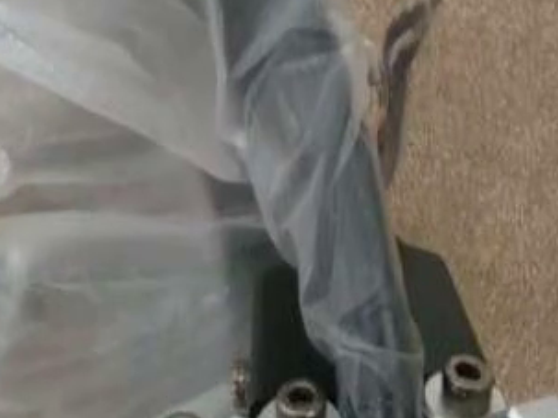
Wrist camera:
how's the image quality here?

Soft and a bit blurry, low detail

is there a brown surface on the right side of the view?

Yes, a speckled brown surface fills much of the right side.

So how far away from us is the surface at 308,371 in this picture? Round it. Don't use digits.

Four inches.

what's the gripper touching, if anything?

It looks to be up against some see-through, wrinkled plastic, but a firm grip isn't clear.

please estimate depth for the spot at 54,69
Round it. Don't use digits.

Five inches.

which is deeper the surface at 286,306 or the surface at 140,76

The surface at 140,76.

